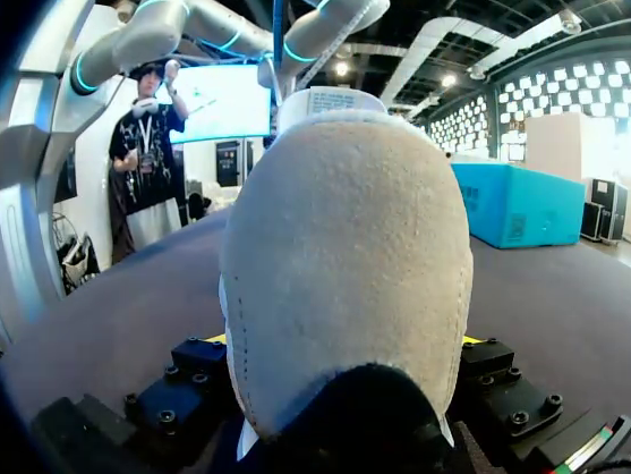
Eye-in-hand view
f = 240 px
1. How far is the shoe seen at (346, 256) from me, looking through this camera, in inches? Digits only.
2.0
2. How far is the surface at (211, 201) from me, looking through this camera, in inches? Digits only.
154.5
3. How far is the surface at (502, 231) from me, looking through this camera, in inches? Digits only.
11.9
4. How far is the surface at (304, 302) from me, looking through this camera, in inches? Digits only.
1.9
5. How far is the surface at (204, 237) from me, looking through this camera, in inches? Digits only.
17.2
